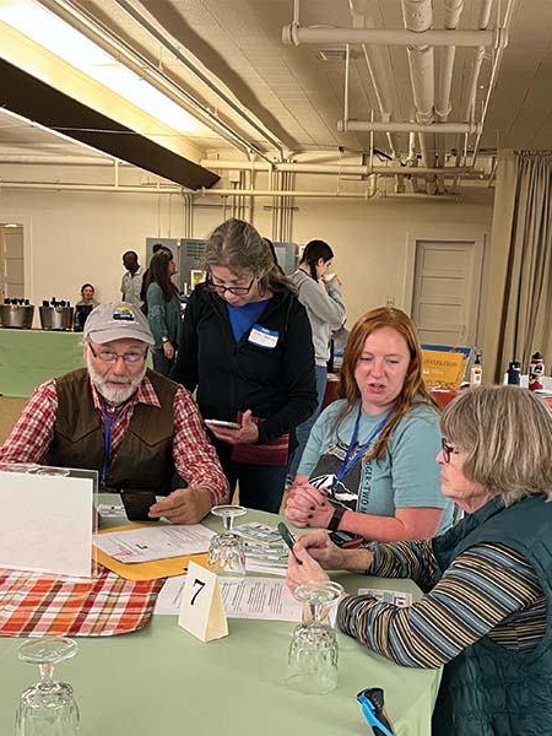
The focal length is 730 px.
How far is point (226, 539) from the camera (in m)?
1.598
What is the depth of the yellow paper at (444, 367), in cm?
493.4
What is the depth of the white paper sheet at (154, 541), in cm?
173.7
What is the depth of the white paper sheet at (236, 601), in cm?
145.1
